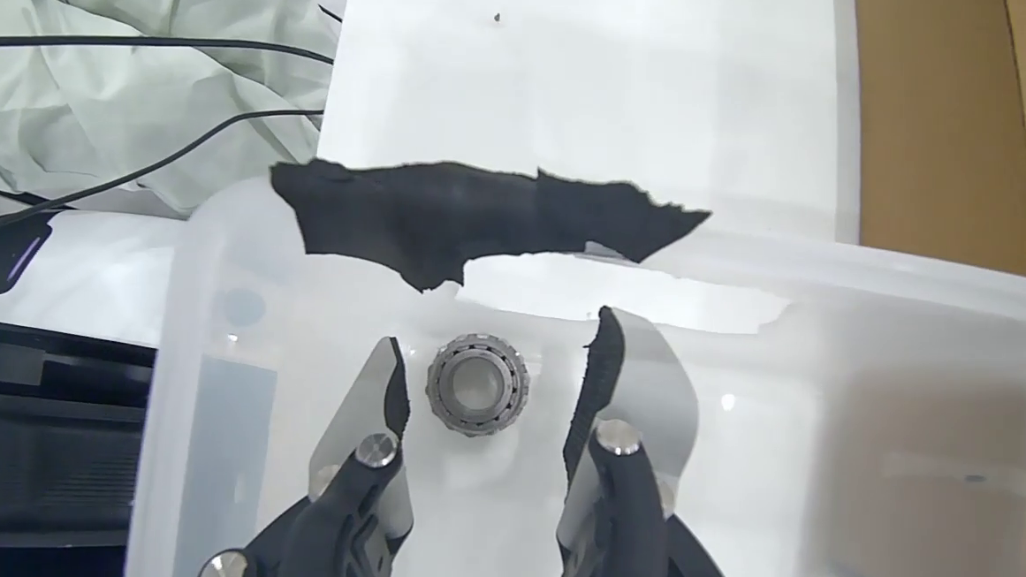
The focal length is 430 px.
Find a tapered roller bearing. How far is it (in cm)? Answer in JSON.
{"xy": [477, 393], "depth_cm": 15.1}
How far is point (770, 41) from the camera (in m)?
0.164
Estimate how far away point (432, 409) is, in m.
0.151
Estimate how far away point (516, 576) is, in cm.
15.5
